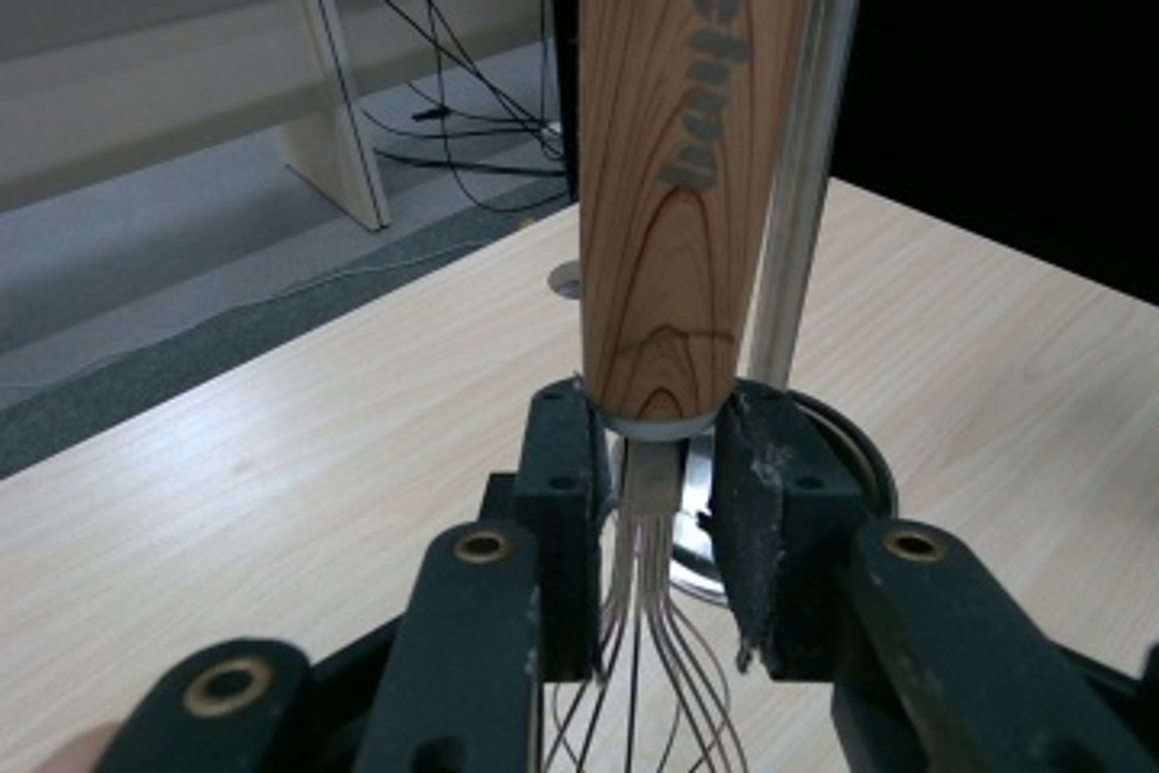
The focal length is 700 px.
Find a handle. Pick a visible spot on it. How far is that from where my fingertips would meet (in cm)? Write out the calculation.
Where the fingertips would meet: pixel (658, 433), depth ~ 11.4 cm
Handle: pixel (680, 194), depth ~ 7.7 cm
Forward = object depth - fingertip depth = 7.7 - 11.4 = -3.7 cm
Right of the fingertips ~ -0.1 cm
Down from the fingertips ~ -2.9 cm
Straight-line distance = sqrt(forward**2 + right**2 + down**2) = sqrt((-3.7)**2 + (-0.1)**2 + (-2.9)**2) = 4.7 cm
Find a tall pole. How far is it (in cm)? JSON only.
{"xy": [793, 194], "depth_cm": 24.8}
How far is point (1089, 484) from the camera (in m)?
0.364
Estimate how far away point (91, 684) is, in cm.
29.7
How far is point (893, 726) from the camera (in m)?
0.067
